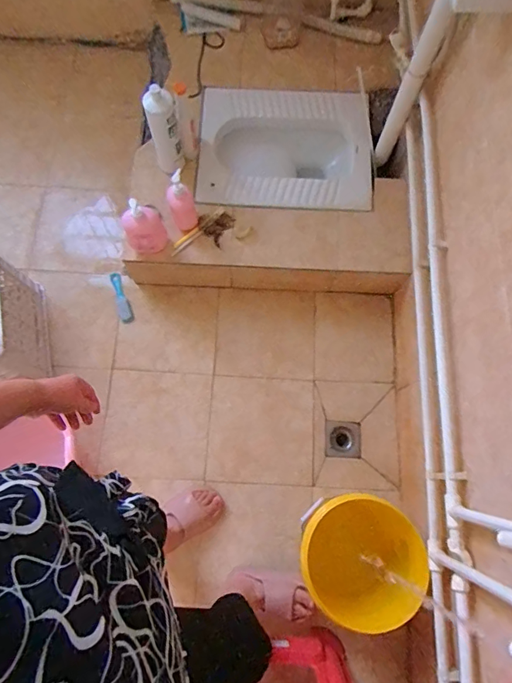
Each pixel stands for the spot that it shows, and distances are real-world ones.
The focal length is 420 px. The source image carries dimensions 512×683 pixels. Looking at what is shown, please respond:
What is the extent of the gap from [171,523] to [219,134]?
117.0cm

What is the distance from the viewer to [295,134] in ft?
4.497

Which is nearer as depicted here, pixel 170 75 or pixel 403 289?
pixel 403 289

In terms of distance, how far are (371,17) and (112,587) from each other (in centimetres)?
175.3

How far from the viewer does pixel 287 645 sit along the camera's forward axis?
0.994 m

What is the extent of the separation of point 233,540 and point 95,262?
960 millimetres

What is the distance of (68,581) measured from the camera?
0.760 feet

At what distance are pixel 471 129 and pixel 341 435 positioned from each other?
830 millimetres

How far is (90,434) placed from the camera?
1.247m

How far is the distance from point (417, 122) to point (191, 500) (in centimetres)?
118.9

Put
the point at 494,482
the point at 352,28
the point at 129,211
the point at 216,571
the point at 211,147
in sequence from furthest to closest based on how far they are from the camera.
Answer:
the point at 352,28 > the point at 211,147 > the point at 216,571 > the point at 129,211 > the point at 494,482

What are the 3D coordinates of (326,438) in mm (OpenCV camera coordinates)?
(205, 284, 1244)

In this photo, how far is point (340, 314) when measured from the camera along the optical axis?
4.344ft

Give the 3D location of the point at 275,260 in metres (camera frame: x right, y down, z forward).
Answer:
(0.055, -0.235, 1.228)

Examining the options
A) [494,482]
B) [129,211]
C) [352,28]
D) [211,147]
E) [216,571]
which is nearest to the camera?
[494,482]

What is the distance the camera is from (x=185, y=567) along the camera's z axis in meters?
1.142

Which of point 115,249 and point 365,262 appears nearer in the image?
point 365,262

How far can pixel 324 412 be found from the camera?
4.132 feet

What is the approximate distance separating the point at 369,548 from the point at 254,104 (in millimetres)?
1303

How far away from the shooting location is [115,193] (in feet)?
4.627

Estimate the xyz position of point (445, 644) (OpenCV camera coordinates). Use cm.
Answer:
(38.2, 60.9, 85.5)

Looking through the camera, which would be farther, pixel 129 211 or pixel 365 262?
pixel 365 262

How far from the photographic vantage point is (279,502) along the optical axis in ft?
3.897
